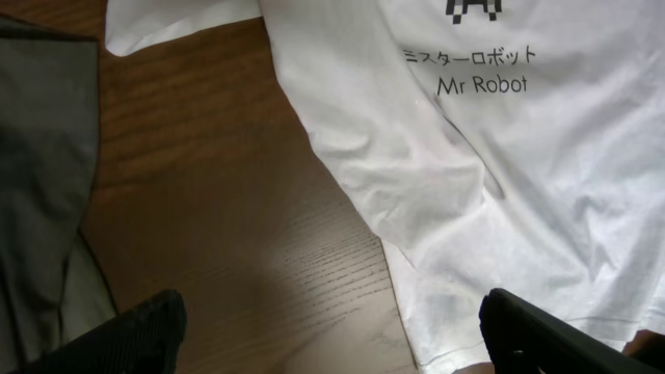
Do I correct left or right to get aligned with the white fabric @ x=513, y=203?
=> Right.
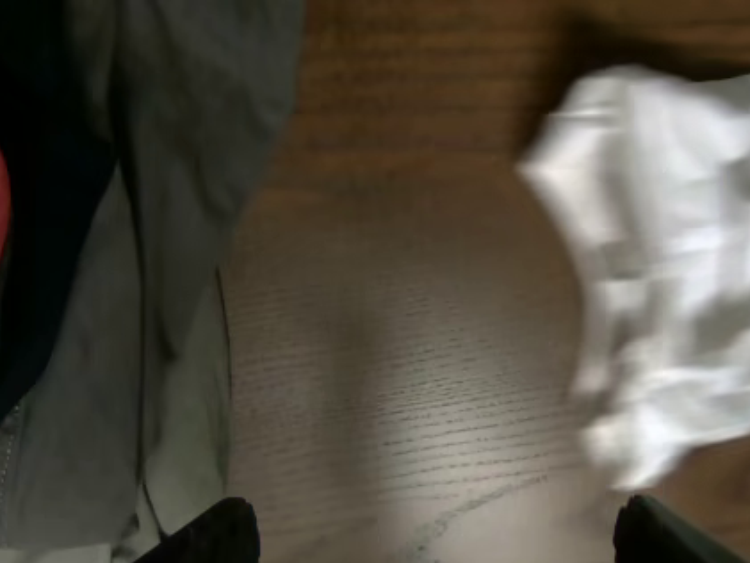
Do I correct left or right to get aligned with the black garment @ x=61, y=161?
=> Left.
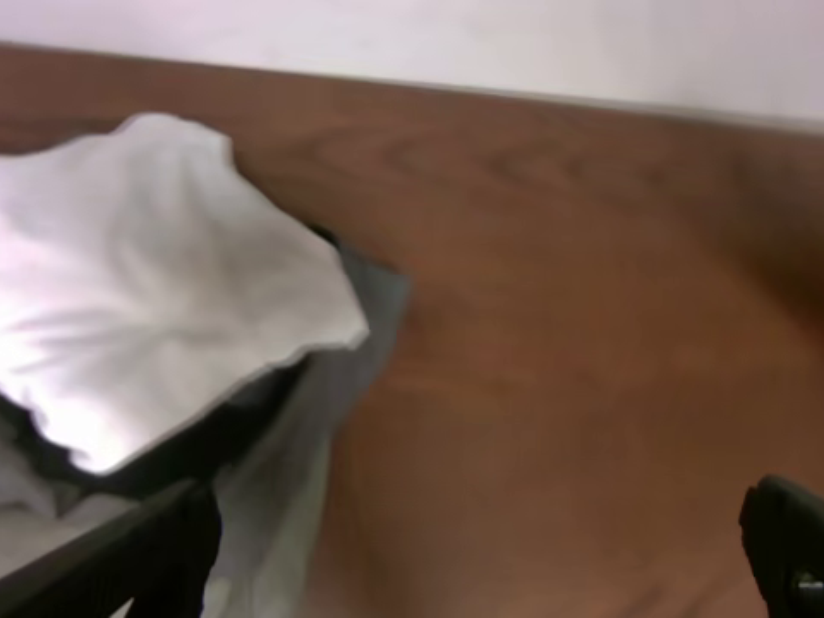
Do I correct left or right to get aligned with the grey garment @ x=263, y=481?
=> Left.
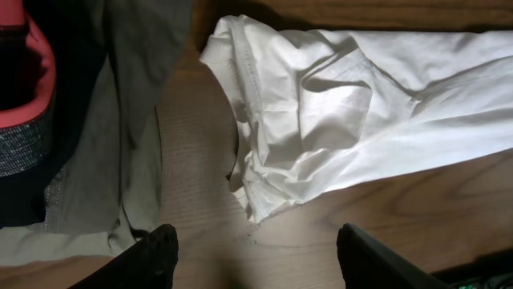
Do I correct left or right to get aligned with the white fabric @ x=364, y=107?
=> Right.
